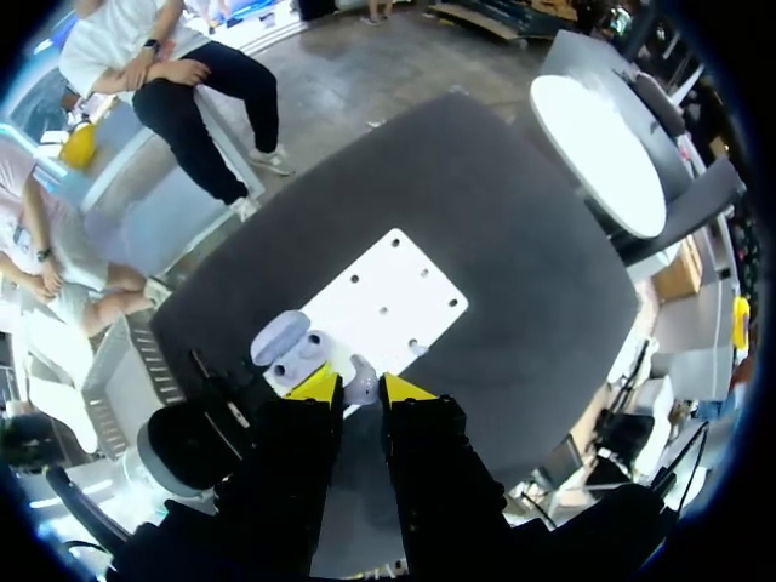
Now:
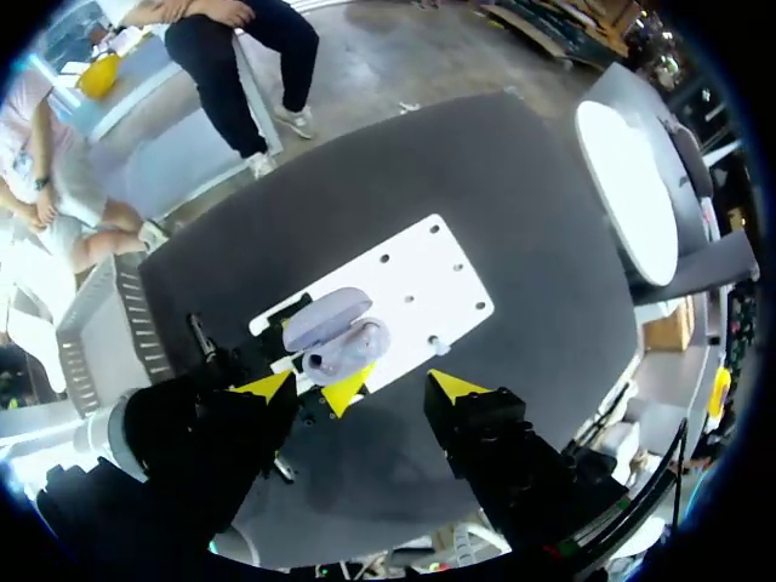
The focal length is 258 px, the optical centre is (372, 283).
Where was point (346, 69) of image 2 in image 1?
[310, 100]
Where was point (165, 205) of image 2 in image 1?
[165, 260]
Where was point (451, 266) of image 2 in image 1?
[418, 273]
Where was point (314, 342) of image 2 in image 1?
[277, 355]
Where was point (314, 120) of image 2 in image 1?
[289, 156]
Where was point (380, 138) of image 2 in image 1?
[336, 169]
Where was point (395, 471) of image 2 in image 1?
hidden
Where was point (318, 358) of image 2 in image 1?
[281, 367]
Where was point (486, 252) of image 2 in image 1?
[451, 252]
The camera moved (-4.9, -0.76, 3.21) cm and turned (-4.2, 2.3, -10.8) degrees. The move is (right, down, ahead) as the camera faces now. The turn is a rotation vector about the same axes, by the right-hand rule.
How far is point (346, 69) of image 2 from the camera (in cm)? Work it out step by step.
Same point in image 1: (310, 100)
Lens distortion: too large to triangulate
Depth by eye ~ 117.4 cm
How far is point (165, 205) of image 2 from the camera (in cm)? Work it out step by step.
Same point in image 1: (165, 260)
Lens distortion: too large to triangulate
Depth by eye ~ 101.8 cm
